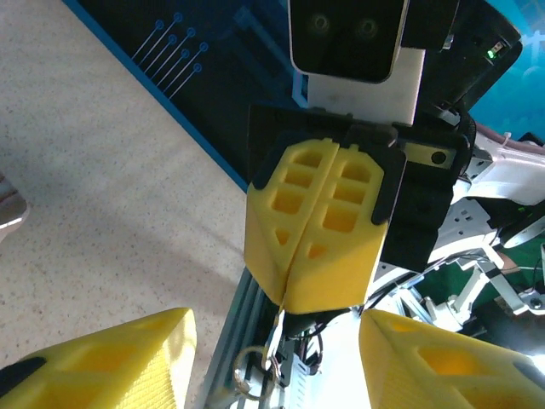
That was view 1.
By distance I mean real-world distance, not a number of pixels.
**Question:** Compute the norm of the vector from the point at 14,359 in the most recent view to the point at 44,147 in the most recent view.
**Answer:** 237 mm

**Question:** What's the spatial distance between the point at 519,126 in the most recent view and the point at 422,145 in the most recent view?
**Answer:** 673 mm

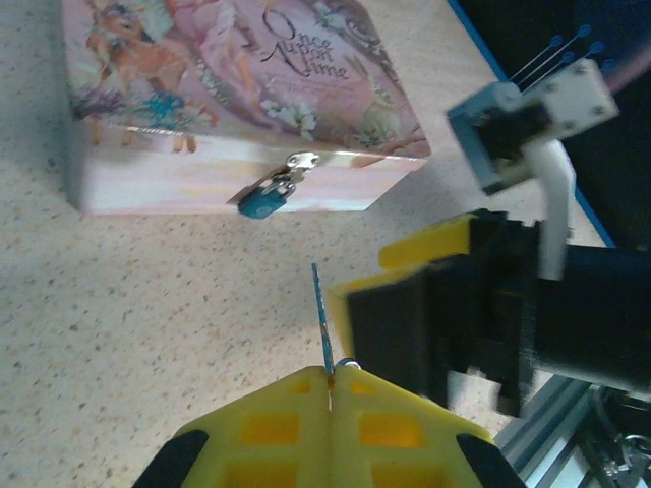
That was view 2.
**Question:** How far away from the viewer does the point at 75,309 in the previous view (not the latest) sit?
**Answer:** 298 mm

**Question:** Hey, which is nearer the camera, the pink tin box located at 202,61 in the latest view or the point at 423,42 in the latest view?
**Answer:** the pink tin box located at 202,61 in the latest view

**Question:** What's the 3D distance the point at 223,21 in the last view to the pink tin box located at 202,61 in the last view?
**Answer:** 45 mm

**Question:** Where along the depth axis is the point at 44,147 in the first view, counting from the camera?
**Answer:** 379 mm

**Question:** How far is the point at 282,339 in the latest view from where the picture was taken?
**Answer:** 269 mm

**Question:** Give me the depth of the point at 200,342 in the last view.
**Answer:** 240 mm

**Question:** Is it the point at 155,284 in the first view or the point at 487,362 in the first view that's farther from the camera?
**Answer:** the point at 155,284 in the first view

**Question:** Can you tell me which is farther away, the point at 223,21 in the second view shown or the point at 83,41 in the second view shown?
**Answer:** the point at 223,21 in the second view shown

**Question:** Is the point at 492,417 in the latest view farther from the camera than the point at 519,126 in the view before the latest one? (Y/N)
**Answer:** N

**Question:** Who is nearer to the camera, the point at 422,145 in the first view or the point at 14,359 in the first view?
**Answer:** the point at 422,145 in the first view

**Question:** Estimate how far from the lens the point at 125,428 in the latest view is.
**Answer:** 201 mm

